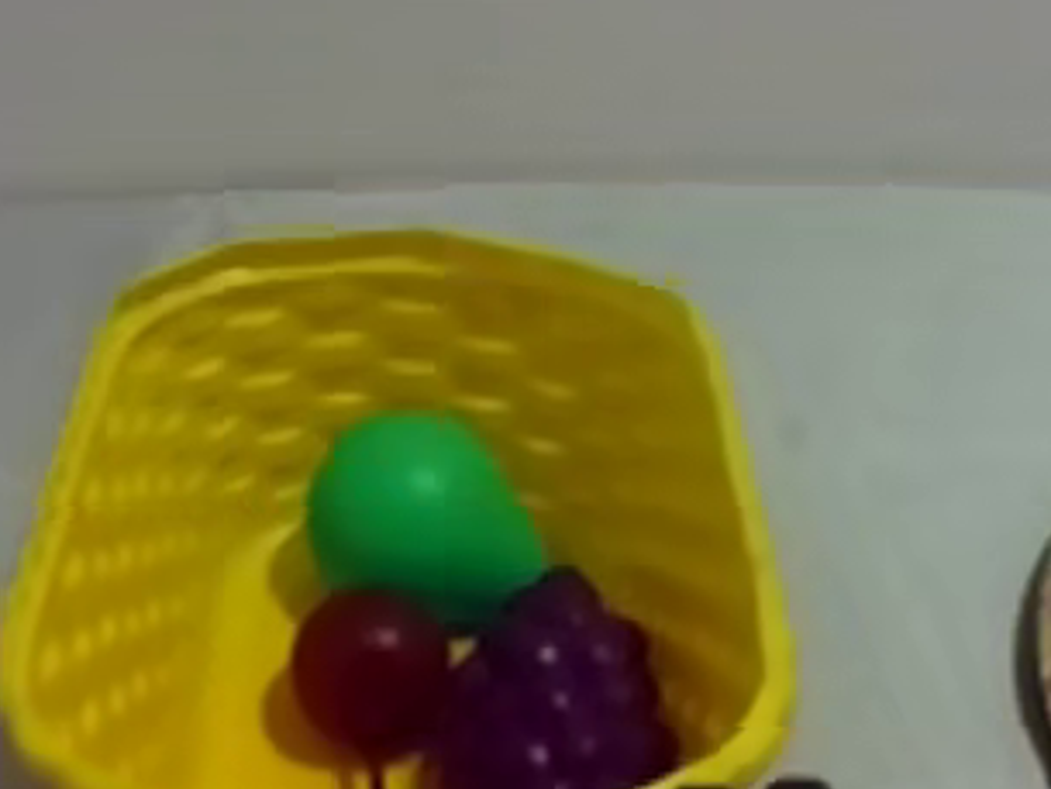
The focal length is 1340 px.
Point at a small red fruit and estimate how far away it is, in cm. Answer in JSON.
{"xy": [366, 670], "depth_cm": 36.2}
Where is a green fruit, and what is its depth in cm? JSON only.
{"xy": [418, 508], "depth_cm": 39.7}
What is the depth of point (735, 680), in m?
0.34
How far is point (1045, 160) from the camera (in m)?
0.70
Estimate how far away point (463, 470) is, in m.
0.41
